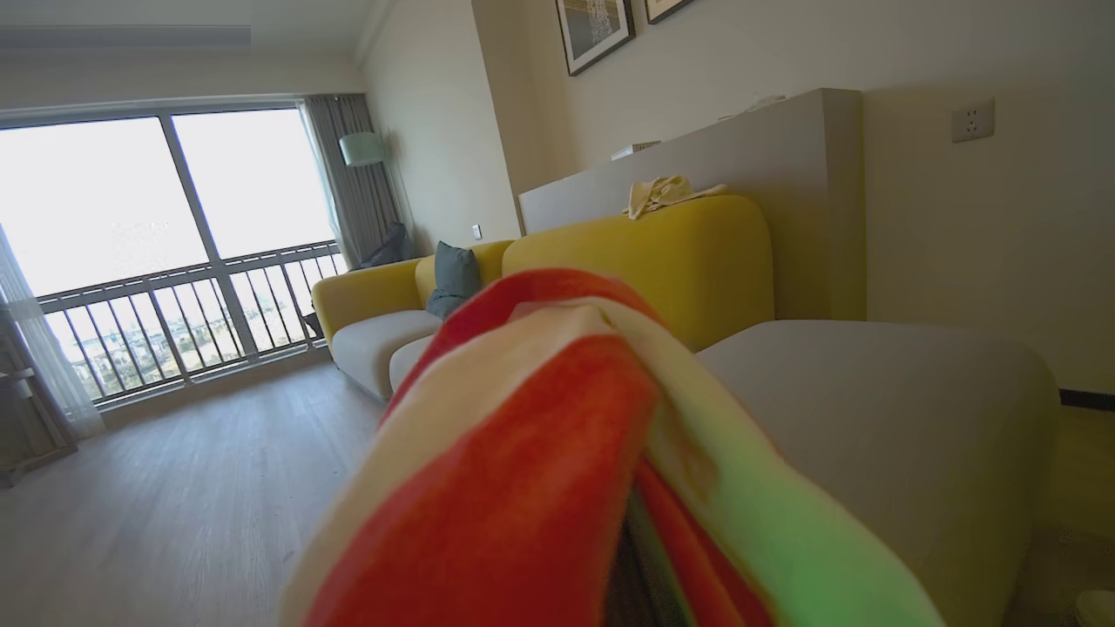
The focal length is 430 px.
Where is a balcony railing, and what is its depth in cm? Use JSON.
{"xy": [160, 327], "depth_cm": 269.1}
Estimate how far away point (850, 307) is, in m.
1.042
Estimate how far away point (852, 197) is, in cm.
100.8
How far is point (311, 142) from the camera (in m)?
3.032
